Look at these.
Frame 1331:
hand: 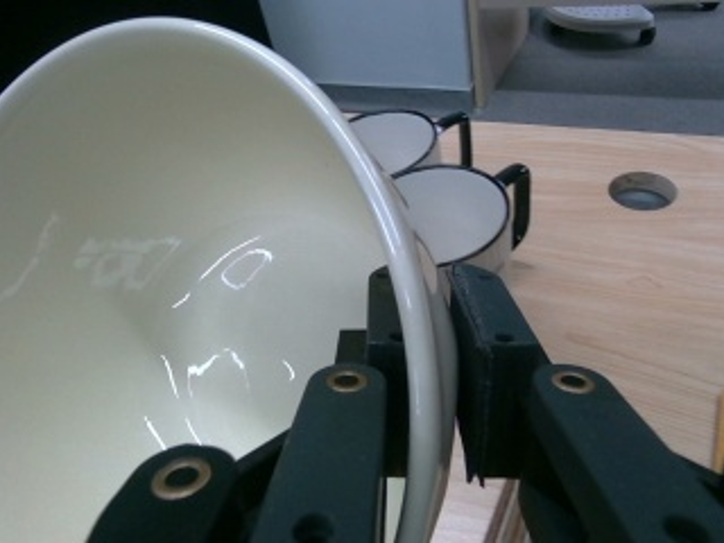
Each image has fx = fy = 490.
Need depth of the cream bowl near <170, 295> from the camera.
Close to 16.7 cm.
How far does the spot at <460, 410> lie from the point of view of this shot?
I'd estimate 8.4 cm.
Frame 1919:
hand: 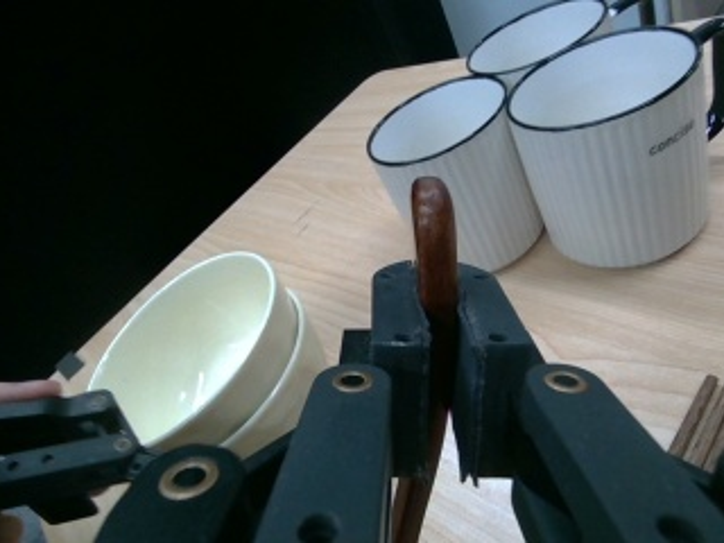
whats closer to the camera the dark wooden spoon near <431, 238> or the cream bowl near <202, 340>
The dark wooden spoon is closest.
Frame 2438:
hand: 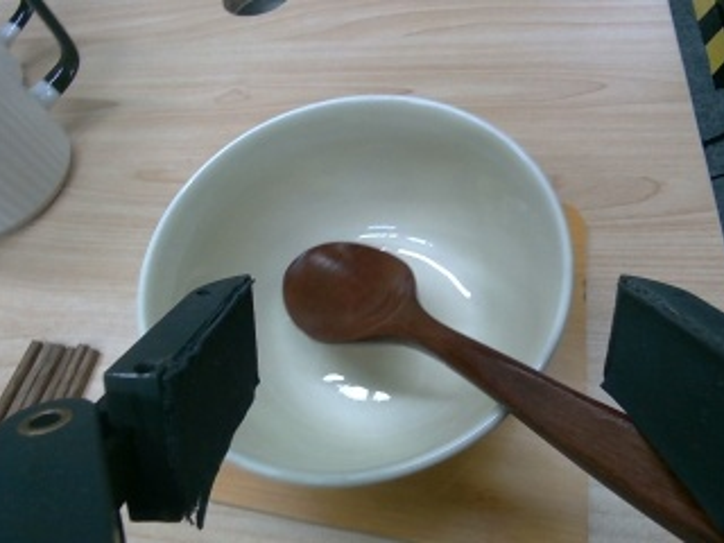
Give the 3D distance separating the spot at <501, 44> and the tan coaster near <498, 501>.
I'd say 23.1 cm.
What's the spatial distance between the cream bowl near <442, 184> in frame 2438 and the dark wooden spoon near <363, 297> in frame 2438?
Somewhere around 5.2 cm.
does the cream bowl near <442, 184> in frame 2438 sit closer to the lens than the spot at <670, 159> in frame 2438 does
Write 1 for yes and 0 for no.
1
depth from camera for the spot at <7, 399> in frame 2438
Roughly 20.9 cm from the viewpoint.
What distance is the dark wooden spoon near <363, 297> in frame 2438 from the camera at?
15.7 cm or so.
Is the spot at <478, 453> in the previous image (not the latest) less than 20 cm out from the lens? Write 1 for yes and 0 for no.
1
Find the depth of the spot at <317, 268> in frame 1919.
About 40.8 cm.
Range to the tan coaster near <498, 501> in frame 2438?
Estimated at 15.8 cm.
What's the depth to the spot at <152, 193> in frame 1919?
Roughly 126.9 cm from the viewpoint.
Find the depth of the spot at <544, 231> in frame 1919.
About 30.7 cm.
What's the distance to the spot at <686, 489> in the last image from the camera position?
Estimated at 7.2 cm.
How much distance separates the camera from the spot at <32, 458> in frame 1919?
Somewhere near 17.1 cm.
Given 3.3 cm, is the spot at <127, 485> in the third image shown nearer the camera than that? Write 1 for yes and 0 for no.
0
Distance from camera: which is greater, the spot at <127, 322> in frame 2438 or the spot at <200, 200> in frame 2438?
The spot at <127, 322> in frame 2438, it's more distant.
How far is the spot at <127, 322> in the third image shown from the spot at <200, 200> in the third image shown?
Roughly 9.1 cm in a straight line.
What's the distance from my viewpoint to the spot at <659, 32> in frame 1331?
166.6 cm from the camera.
